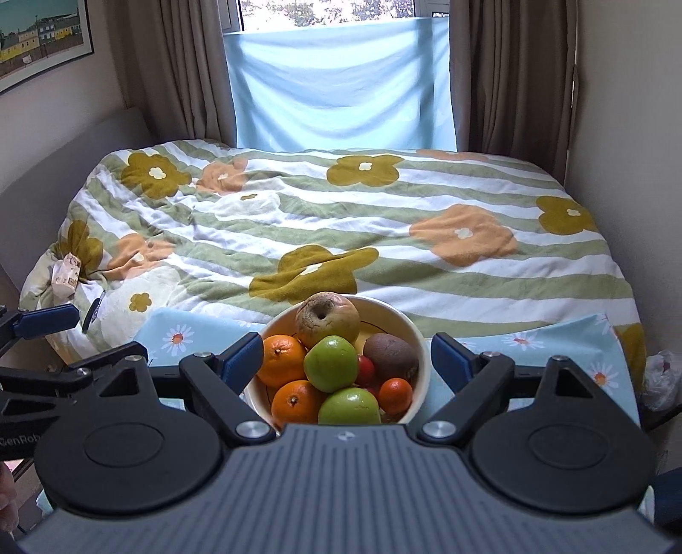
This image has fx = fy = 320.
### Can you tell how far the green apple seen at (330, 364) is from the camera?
Its depth is about 10.6 in.

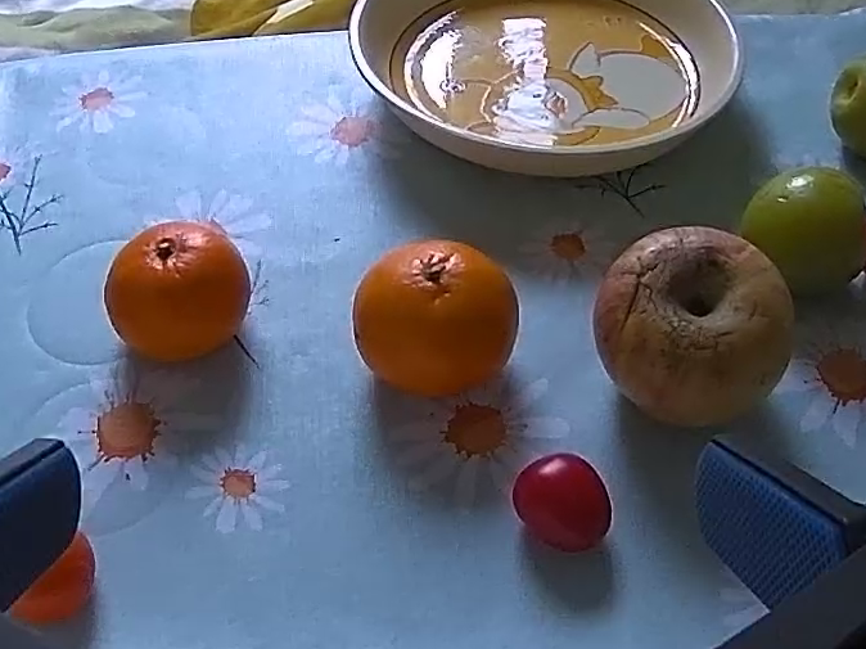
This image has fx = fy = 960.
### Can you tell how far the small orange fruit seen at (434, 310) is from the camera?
Its depth is about 13.1 in.

